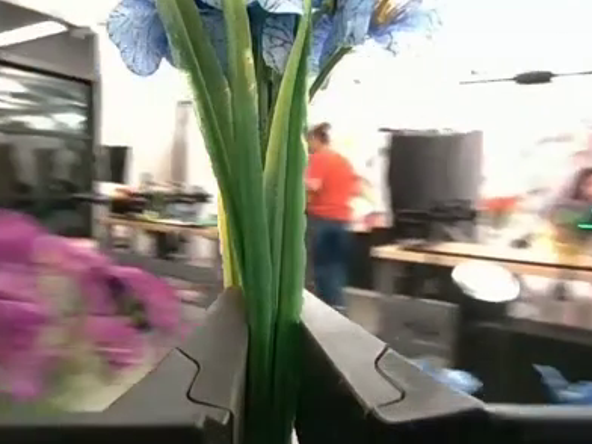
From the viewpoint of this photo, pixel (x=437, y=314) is 10 feet away.
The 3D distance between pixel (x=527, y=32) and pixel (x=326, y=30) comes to 15 feet.
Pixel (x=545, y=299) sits 9 feet from the camera.
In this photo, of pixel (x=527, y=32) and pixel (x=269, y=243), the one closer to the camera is pixel (x=269, y=243).
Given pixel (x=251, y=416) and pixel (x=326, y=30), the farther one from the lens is pixel (x=326, y=30).
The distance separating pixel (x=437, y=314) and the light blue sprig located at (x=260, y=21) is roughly 10 feet.
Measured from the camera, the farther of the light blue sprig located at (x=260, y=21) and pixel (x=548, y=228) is pixel (x=548, y=228).
